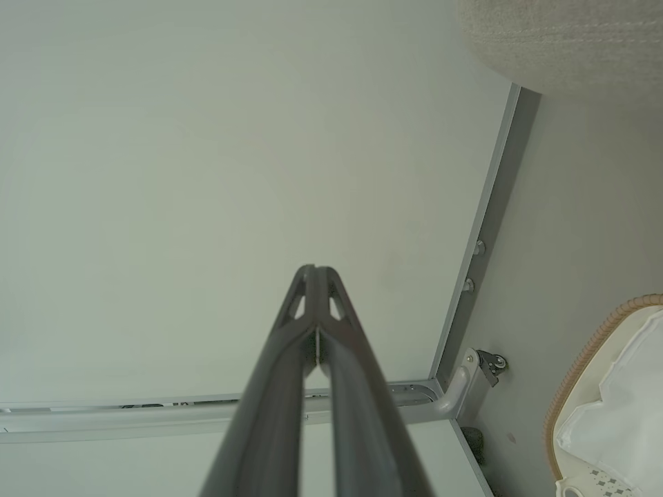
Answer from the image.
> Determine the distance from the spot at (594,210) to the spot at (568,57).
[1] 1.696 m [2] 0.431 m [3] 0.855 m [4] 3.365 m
[2]
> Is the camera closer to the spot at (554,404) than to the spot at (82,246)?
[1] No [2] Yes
[2]
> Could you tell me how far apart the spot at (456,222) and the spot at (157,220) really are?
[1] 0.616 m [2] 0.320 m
[1]
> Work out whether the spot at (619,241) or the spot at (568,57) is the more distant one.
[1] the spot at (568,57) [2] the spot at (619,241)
[2]
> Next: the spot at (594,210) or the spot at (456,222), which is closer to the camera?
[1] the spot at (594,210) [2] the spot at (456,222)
[1]
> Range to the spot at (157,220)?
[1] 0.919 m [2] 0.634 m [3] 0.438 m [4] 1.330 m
[2]
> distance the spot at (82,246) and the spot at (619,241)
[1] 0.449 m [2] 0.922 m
[2]
